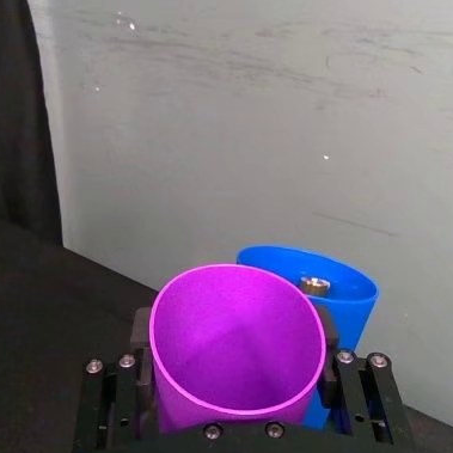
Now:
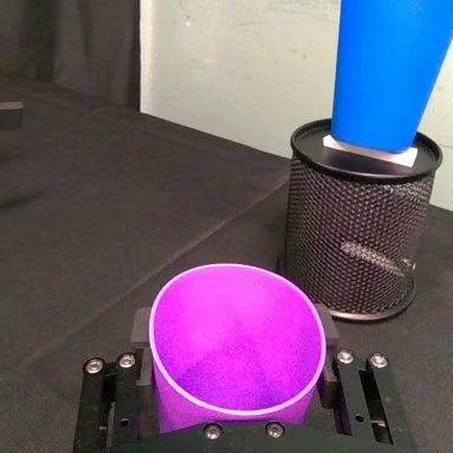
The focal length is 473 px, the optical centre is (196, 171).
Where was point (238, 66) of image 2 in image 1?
[155, 136]
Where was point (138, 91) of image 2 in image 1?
[51, 162]
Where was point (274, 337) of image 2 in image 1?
moved
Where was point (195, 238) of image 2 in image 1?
out of view
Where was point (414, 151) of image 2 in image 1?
out of view
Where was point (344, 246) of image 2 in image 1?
out of view
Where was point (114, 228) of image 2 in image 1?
out of view
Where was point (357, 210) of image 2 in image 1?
out of view
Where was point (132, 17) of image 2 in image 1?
[33, 85]
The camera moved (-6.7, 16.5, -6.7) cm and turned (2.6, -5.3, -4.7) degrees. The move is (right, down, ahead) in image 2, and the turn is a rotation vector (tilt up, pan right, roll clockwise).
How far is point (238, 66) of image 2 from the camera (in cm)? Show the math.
In image 1: (155, 136)
Lens distortion: small
Corrected for the turn = (155, 136) rotated by (-2.6, 5.3, 4.7) degrees = (201, 156)
Shift in y = 156 - 66 = 90 px
Pixels from centre = 156 - 171 = -15 px
Depth = (focal length * move down - pixels from centre * move ahead) / shift = (473 * 16.5 - (-15) * (-6.7)) / 90 = (7804.5 - 100.5) / 90 = 7704 / 90 = 85.6 cm
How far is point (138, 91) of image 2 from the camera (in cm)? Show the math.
In image 1: (51, 162)
Lens distortion: small
Corrected for the turn = (51, 162) rotated by (-2.6, 5.3, 4.7) degrees = (98, 174)
Shift in y = 174 - 91 = 83 px
Pixels from centre = 174 - 171 = 3 px
Depth = (focal length * move down - pixels from centre * move ahead) / shift = (473 * 16.5 - 3 * (-6.7)) / 83 = (7804.5 - (-20.1)) / 83 = 7824.6 / 83 = 94.3 cm
